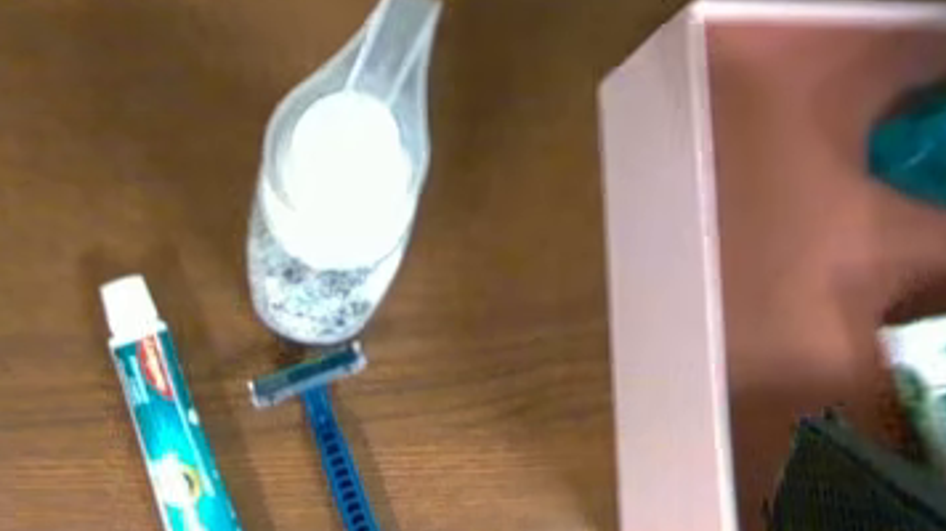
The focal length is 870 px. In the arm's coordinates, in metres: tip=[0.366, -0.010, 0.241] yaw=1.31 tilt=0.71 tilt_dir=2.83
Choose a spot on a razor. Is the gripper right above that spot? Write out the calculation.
Razor: at (314, 380)
Going straight down, the gripper lands at: (334, 409)
Gap right in the image ≈ -0.007 m
Gap up in the image ≈ 0.012 m
Image right, in the arm's axes = (cos(yaw), sin(yaw)) = (cos(1.31), sin(1.31)) = (0.258, 0.966)
Image up, in the arm's axes = (-sin(yaw), cos(yaw)) = (-0.966, 0.258)
Move = gap right · image right + gap up · image up = -0.007 · (0.258, 0.966) + 0.012 · (-0.966, 0.258) = (-0.013, -0.004) m
New position = tip + move = (0.366, -0.010) + (-0.013, -0.004) = (0.353, -0.014) m
Length of the move = √((-0.013)² + (-0.004)²) = 0.014 m
Lined up (within 0.02 m)? 0.014 < 0.02, so yes
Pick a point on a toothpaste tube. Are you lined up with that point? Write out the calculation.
Toothpaste tube: at (182, 484)
Going straight down, the gripper lands at: (334, 409)
Gap right in the image ≈ -0.055 m
Gap up in the image ≈ -0.026 m
Image right, in the arm's axes = (cos(yaw), sin(yaw)) = (cos(1.31), sin(1.31)) = (0.258, 0.966)
Image up, in the arm's axes = (-sin(yaw), cos(yaw)) = (-0.966, 0.258)
Move = gap right · image right + gap up · image up = -0.055 · (0.258, 0.966) + (-0.026) · (-0.966, 0.258) = (0.011, -0.060) m
New position = tip + move = (0.366, -0.010) + (0.011, -0.060) = (0.377, -0.070) m
Length of the move = √(0.011² + (-0.060)²) = 0.061 m
Lined up (within 0.02 m)? 0.061 ≥ 0.02, so no
